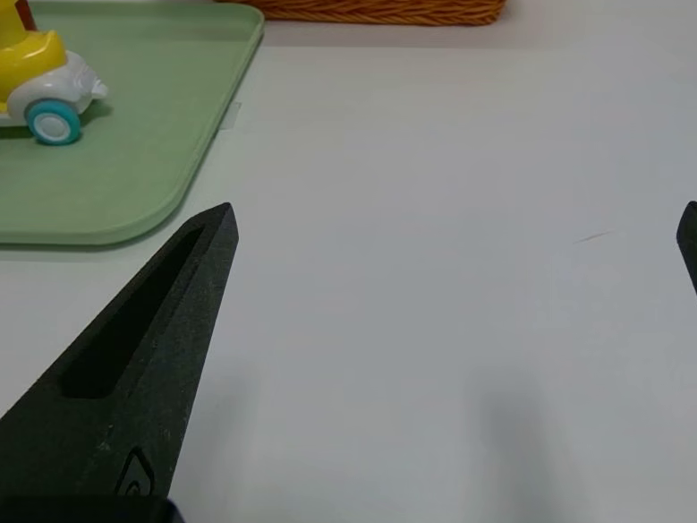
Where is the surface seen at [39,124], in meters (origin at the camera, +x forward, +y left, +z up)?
(0.326, 0.165, 0.074)

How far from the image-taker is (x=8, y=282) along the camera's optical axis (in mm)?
263

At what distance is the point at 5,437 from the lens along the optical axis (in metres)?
0.071

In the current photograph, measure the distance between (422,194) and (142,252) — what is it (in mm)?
135

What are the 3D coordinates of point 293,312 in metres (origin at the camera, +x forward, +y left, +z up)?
(0.242, 0.022, -0.021)

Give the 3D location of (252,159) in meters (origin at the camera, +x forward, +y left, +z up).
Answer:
(0.321, 0.051, 0.055)

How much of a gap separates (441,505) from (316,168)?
0.616 feet

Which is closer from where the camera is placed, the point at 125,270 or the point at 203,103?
the point at 125,270

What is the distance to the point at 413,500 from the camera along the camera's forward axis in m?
0.183

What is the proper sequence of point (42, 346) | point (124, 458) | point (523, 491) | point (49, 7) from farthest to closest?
point (49, 7), point (42, 346), point (523, 491), point (124, 458)

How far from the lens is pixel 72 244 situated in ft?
0.898

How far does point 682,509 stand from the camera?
17.4 cm

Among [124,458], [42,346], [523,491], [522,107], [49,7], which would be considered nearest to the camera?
[124,458]

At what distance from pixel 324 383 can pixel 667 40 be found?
38.2cm

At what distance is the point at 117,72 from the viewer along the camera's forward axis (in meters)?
0.396

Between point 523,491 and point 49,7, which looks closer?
point 523,491

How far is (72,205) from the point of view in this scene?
296 mm

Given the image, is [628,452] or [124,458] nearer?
[124,458]

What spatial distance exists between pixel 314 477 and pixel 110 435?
0.430 ft

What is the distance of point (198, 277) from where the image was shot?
0.101m

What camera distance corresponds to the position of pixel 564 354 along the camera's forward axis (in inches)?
8.60

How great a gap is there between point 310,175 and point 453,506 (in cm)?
18.3

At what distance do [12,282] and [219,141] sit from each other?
0.128m
